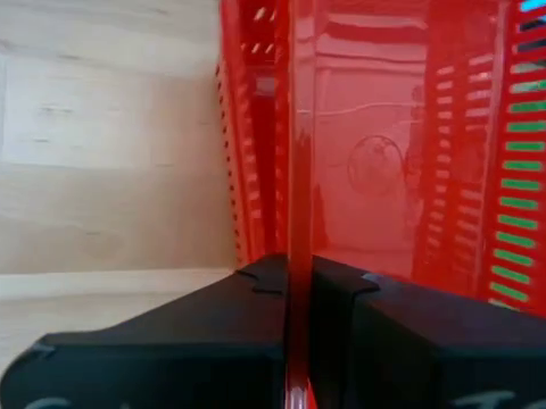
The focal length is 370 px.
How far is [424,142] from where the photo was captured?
0.171 meters

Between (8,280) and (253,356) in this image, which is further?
(8,280)

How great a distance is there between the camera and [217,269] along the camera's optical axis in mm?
189

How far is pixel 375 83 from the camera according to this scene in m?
0.163

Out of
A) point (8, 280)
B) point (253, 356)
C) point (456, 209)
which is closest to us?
point (253, 356)

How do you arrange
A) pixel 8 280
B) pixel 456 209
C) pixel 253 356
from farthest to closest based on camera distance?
pixel 456 209 > pixel 8 280 > pixel 253 356

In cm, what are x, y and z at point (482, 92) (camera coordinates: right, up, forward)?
(9.2, 5.0, 16.8)

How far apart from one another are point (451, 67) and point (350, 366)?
15.2cm

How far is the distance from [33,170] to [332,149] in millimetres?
128

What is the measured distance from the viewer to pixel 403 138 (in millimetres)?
169

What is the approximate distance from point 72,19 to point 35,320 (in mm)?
132

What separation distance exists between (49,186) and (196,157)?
0.067m

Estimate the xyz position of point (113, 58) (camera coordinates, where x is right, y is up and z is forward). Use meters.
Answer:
(-0.072, 0.066, 0.161)

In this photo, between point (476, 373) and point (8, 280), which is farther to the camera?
point (8, 280)

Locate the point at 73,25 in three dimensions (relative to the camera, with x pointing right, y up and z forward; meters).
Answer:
(-0.086, 0.077, 0.153)

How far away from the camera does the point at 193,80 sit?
6.99 inches

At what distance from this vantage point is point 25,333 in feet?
0.500

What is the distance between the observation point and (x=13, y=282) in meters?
0.149

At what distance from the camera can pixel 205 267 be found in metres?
0.186

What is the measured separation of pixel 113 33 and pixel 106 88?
2.4cm

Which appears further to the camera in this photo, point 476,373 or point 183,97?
point 183,97

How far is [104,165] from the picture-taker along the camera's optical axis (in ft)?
0.532

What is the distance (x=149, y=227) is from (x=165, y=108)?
0.057 meters
